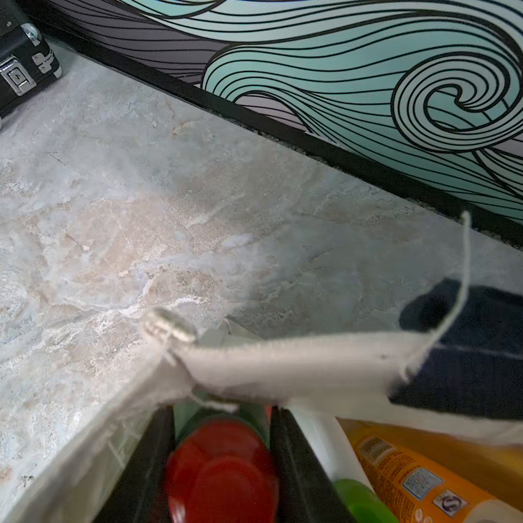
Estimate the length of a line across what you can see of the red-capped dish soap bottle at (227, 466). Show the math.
Physical span ~ 2.6 cm
Opposite edges: (166, 466), (273, 466)
Apparent span = 273 - 166 = 107 px
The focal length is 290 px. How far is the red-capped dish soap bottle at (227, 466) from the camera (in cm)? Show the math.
Depth = focal length * physical span / apparent span = 290 * 2.6 / 107 = 7.0 cm
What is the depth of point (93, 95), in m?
0.391
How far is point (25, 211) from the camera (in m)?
0.353
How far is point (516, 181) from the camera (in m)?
0.300
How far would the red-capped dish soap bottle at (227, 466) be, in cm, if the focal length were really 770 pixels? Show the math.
Depth = focal length * physical span / apparent span = 770 * 2.6 / 107 = 18.7 cm
